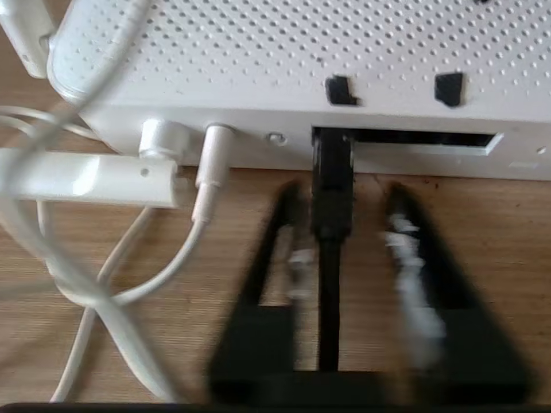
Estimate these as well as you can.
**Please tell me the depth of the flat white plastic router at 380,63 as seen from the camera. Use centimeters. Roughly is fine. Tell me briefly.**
Looks like 10 centimeters.

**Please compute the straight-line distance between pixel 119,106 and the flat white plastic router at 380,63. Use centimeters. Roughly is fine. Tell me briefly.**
Roughly 7 centimeters in a straight line.

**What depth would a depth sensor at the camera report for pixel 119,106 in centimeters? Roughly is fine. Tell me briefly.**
It's roughly 11 centimeters from the lens.

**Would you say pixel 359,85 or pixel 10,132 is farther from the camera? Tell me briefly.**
I'd go with pixel 10,132.

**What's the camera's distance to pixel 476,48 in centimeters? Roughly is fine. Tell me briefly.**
Pixel 476,48 sits about 10 centimeters away.

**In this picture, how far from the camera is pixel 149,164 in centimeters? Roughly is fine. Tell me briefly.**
Maybe 10 centimeters.

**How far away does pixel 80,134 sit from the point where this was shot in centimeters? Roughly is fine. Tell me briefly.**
About 15 centimeters from the camera.

